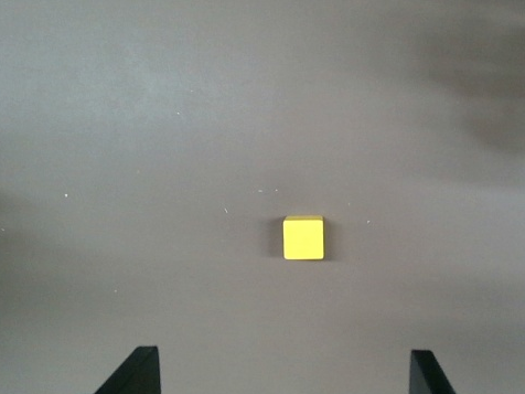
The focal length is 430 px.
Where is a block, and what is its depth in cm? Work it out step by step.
Pixel: (304, 237)
Edges: (303, 216), (303, 259)
Apparent size = 259 - 216 = 43 px
Real size ≈ 5.4 cm
Distance = focal length · real size / apparent size = 430 · 5.4 / 43 = 54.0 cm
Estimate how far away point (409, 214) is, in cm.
57.8
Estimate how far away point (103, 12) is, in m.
0.552
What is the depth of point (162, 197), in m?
0.578
